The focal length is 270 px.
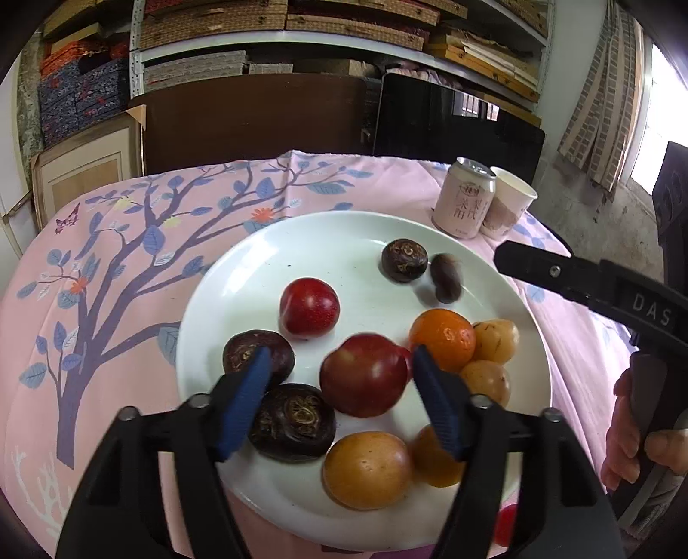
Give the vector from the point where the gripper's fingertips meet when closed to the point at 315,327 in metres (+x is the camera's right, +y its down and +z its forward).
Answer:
(-0.015, -0.008, 0.029)

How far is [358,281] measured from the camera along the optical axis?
222mm

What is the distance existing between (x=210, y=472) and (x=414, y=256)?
0.210 m

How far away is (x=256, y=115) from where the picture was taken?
0.774 meters

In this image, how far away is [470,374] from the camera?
0.136m

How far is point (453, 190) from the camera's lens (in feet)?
0.910

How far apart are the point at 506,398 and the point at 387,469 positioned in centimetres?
8.1

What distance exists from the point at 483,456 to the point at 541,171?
1.685 metres

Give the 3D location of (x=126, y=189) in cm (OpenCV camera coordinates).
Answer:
(-33.5, -14.8, 29.4)

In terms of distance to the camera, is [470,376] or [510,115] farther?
[510,115]

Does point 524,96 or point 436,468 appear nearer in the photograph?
point 436,468

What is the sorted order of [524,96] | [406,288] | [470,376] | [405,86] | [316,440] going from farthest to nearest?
[524,96]
[405,86]
[406,288]
[470,376]
[316,440]

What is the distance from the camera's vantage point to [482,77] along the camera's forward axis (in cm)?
81.4

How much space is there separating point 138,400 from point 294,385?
112mm

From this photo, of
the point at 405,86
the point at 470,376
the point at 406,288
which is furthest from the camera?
the point at 405,86

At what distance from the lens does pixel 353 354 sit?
0.116 metres

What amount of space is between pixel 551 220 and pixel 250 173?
61.88 inches

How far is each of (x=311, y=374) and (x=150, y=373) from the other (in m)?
0.114

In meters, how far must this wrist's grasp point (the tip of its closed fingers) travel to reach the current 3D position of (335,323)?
0.041

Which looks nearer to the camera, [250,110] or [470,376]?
[470,376]

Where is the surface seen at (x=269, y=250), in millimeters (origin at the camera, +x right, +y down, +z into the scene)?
(-57, -27, 209)

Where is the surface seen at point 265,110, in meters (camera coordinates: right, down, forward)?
(-0.267, -0.617, 0.772)

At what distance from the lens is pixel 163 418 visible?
0.067 meters

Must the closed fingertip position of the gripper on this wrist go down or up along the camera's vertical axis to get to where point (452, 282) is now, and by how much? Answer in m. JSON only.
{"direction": "up", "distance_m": 0.035}

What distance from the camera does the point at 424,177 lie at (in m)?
0.424

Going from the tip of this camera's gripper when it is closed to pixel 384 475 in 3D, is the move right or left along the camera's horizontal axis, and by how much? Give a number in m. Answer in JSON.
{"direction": "right", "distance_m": 0.020}

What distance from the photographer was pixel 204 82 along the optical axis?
24.95 inches
